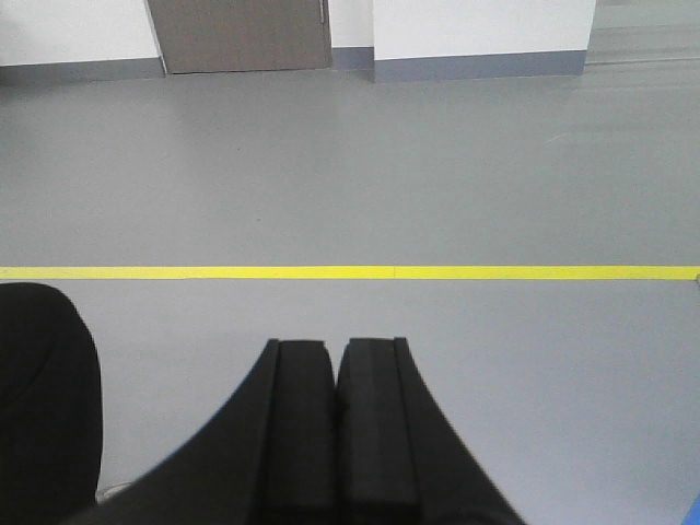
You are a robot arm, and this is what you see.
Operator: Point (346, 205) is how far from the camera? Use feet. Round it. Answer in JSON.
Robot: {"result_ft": 6}
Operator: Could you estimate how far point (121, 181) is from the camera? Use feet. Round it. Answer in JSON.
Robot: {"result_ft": 7}
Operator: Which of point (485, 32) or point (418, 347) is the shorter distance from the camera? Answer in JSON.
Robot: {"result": "point (418, 347)"}
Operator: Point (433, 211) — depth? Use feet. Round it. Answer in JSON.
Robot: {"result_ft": 6}
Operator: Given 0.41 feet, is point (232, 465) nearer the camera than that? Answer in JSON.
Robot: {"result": true}
